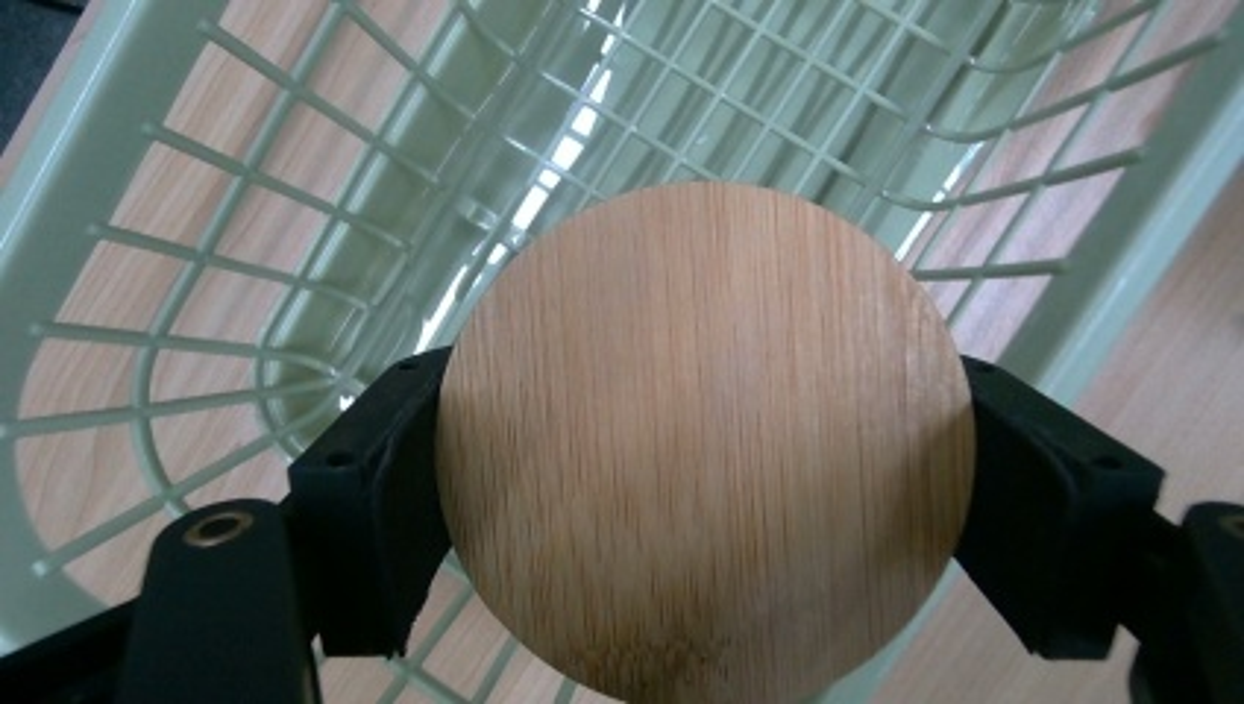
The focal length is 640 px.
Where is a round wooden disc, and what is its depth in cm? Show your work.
Location: (705, 429)
Endpoints: (438, 442), (972, 442)
Size in the image = 972 − 438 = 534 px
Physical size ≈ 6.1 cm
Distance = focal length × physical size ÷ size in the image = 640 × 6.1 ÷ 534 = 7.3 cm
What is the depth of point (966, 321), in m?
0.281
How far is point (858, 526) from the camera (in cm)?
7.1
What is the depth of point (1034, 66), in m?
0.232
